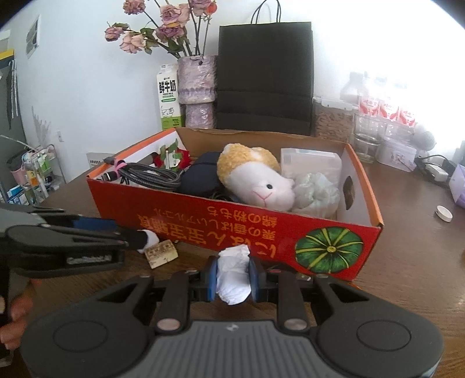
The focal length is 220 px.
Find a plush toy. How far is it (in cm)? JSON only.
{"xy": [256, 177], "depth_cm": 24.4}
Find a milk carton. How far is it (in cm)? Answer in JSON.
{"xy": [168, 96], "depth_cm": 61.1}
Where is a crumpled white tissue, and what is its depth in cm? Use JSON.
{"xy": [234, 273], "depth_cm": 12.9}
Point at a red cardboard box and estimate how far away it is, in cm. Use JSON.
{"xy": [203, 215], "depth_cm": 19.2}
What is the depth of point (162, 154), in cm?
33.4
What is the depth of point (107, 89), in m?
0.796
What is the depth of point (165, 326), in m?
0.054
